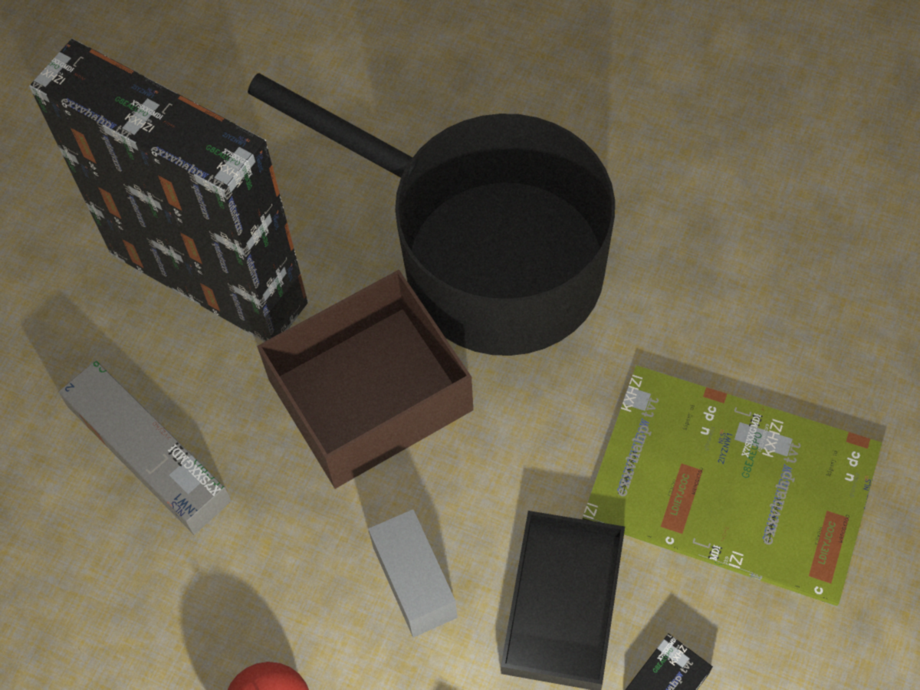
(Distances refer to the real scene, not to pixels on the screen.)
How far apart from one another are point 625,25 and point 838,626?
66.9 cm

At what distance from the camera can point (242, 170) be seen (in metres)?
1.18

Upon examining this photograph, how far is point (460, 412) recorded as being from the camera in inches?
54.11

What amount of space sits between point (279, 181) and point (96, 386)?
288 millimetres

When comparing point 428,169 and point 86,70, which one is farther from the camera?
point 428,169

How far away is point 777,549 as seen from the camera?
1309 millimetres

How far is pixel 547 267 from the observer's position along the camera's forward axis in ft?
4.75

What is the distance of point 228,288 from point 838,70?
67.4 centimetres

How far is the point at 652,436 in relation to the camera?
1.36 metres

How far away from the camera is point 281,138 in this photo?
1529 millimetres

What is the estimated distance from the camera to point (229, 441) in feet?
4.53

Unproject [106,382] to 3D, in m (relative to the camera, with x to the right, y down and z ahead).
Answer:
(-0.325, 0.035, 1.371)

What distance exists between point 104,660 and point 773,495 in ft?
1.99

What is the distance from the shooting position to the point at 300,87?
1557 mm

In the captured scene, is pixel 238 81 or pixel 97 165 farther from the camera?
pixel 238 81

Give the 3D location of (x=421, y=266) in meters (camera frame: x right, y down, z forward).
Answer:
(-0.034, -0.070, 1.325)

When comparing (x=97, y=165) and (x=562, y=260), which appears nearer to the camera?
(x=97, y=165)
